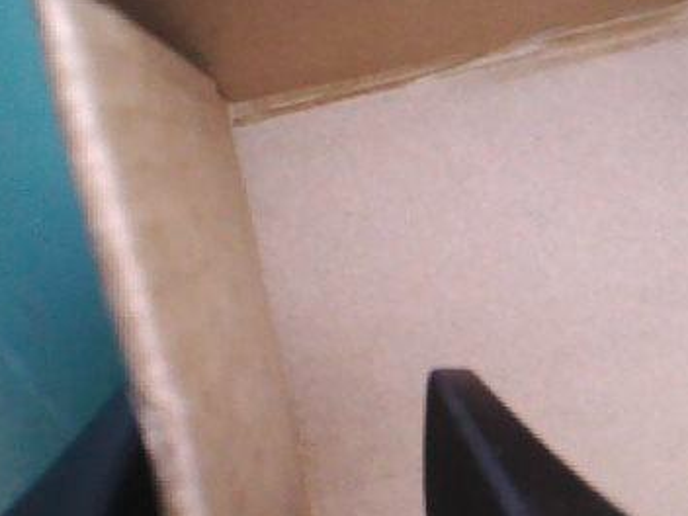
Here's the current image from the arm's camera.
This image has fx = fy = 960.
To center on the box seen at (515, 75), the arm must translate right.
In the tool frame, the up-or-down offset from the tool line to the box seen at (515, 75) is 0.03 meters up.
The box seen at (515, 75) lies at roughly 0.17 meters from the camera.
